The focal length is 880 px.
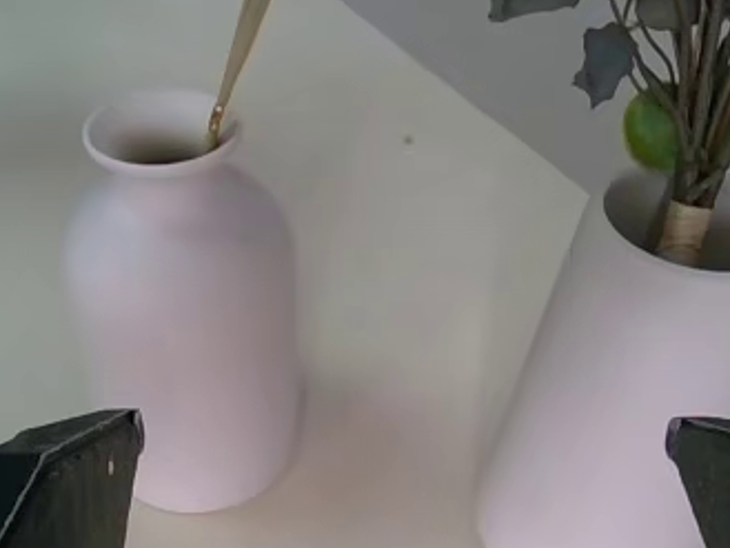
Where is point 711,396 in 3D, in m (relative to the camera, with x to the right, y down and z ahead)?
(0.090, 0.032, 0.230)

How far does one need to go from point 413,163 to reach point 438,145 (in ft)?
0.087

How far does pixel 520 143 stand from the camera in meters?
0.538

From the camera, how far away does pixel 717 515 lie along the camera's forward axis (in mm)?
94

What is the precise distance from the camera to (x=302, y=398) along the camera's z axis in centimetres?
36.1

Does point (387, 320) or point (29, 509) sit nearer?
point (29, 509)

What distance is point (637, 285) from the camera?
22.1 centimetres

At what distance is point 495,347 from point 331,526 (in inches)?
4.83

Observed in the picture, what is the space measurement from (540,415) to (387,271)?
0.179 metres

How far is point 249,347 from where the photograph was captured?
0.896 ft

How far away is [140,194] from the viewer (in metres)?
0.245

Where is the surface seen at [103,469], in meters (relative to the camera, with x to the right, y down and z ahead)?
(-0.027, 0.020, 0.089)

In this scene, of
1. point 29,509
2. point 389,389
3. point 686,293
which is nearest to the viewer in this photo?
point 29,509

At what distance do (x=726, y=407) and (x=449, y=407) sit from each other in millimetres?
144

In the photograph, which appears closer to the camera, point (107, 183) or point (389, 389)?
point (107, 183)

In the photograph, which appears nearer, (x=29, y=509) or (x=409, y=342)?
(x=29, y=509)

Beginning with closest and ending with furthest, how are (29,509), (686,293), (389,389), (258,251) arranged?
(29,509) → (686,293) → (258,251) → (389,389)

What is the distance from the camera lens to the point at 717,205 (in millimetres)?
247

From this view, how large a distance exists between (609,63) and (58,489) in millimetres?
188

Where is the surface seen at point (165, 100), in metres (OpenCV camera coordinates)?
(-0.061, -0.053, 0.272)

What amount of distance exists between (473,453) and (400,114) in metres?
0.271

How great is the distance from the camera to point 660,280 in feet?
0.712

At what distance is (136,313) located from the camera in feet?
0.844
